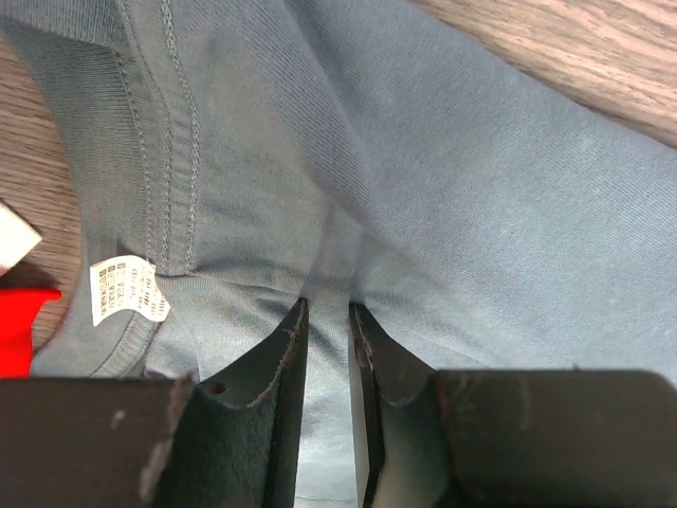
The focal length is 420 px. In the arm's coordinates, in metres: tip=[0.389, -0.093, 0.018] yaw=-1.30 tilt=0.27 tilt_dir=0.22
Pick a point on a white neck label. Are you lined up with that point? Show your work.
White neck label: pixel (128, 291)
Where the gripper would land: (330, 306)
Offset right in the picture ≈ -0.070 m
Offset up in the picture ≈ 0.008 m
Picture right, in the arm's axes = (cos(yaw), sin(yaw)) = (cos(-1.30), sin(-1.30)) = (0.267, -0.964)
Picture up, in the arm's axes = (-sin(yaw), cos(yaw)) = (0.964, 0.267)
Move = offset right · picture right + offset up · picture up = -0.070 · (0.267, -0.964) + 0.008 · (0.964, 0.267) = (-0.011, 0.070) m
Target = tip + move = (0.389, -0.093) + (-0.011, 0.070) = (0.378, -0.023) m
Distance to move = √((-0.011)² + 0.070²) = 0.071 m
Lined up (within 0.02 m)? 0.071 ≥ 0.02, so no
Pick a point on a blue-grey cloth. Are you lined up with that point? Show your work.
Blue-grey cloth: pixel (476, 191)
Where the gripper would land: (330, 306)
Offset right in the picture ≈ 0.045 m
Offset up in the picture ≈ 0.043 m
Picture right, in the arm's axes = (cos(yaw), sin(yaw)) = (cos(-1.30), sin(-1.30)) = (0.267, -0.964)
Picture up, in the arm's axes = (-sin(yaw), cos(yaw)) = (0.964, 0.267)
Move = offset right · picture right + offset up · picture up = 0.045 · (0.267, -0.964) + 0.043 · (0.964, 0.267) = (0.053, -0.032) m
Target = tip + move = (0.389, -0.093) + (0.053, -0.032) = (0.442, -0.125) m
Distance to move = √(0.053² + (-0.032)²) = 0.062 m
Lined up (within 0.02 m)? 0.062 ≥ 0.02, so no
